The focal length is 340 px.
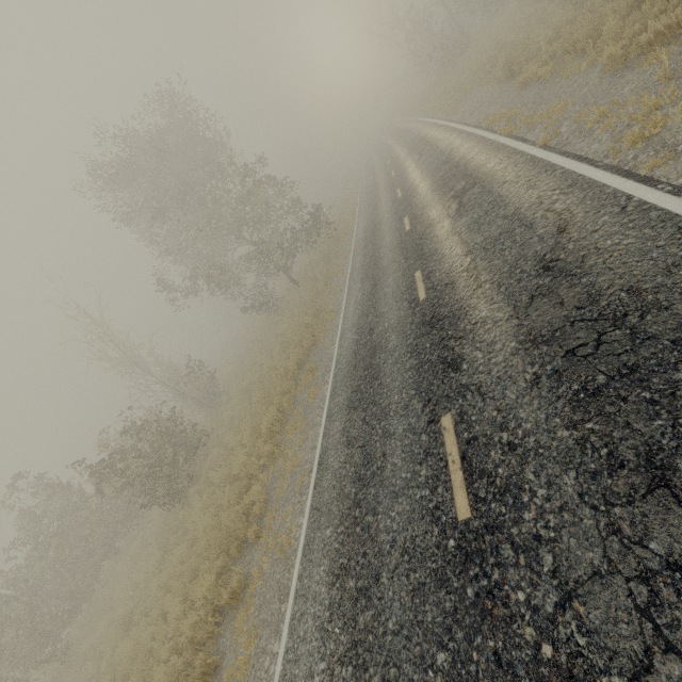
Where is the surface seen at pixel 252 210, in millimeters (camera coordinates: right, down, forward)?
(-5451, -7997, 20891)

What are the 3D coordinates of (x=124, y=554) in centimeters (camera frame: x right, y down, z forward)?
(-1253, 1235, 1970)

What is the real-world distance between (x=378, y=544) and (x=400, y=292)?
20.2 feet

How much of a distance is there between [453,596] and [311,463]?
5.01 meters

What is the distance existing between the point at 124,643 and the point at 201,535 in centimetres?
348

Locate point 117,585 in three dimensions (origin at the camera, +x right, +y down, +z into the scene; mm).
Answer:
(-10506, 11509, 16047)

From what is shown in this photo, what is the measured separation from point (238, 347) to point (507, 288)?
31136mm

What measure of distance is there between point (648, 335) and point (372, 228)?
1459cm

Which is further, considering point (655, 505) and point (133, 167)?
point (133, 167)

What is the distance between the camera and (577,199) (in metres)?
5.62

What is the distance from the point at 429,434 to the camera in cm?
504

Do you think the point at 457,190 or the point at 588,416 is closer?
the point at 588,416

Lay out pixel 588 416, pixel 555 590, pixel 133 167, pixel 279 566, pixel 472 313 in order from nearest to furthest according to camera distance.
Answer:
pixel 555 590
pixel 588 416
pixel 472 313
pixel 279 566
pixel 133 167

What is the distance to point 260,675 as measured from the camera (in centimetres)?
537

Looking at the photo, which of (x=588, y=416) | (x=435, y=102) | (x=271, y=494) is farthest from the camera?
(x=435, y=102)

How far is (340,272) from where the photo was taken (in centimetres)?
1817

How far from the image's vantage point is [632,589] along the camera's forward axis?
245cm

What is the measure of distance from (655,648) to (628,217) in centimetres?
469

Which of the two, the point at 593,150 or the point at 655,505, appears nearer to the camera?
the point at 655,505

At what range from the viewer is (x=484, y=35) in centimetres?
2458

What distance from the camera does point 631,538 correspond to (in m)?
2.62

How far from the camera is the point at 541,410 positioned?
3830 millimetres
